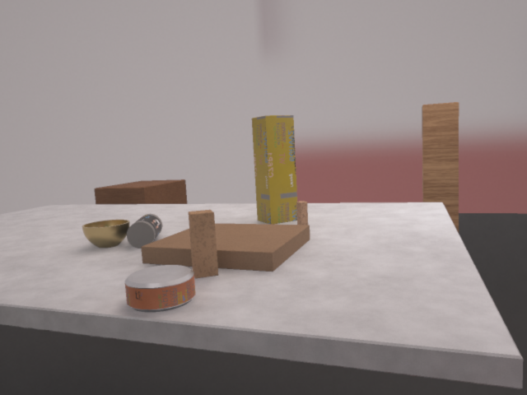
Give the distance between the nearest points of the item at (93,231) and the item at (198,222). 26 centimeters
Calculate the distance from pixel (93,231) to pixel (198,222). 32 centimeters
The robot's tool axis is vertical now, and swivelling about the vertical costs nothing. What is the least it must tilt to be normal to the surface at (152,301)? 90°
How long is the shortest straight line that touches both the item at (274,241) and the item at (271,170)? 14 centimeters
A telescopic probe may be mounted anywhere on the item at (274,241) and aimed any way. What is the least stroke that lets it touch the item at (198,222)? 1 centimeter
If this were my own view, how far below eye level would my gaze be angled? 7°
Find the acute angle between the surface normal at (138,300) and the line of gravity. 90°
